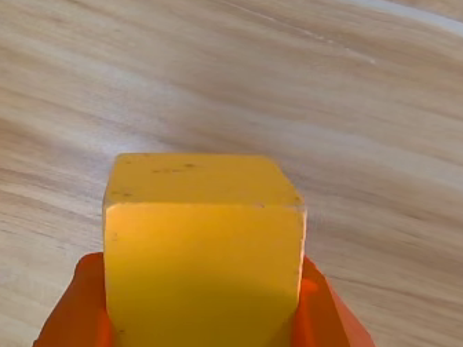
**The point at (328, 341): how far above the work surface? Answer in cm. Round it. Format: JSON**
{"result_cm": 15}

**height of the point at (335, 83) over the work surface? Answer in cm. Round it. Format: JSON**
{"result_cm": 0}

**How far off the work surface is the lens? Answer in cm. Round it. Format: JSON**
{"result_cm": 24}

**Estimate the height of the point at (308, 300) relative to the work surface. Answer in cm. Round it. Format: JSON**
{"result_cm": 13}

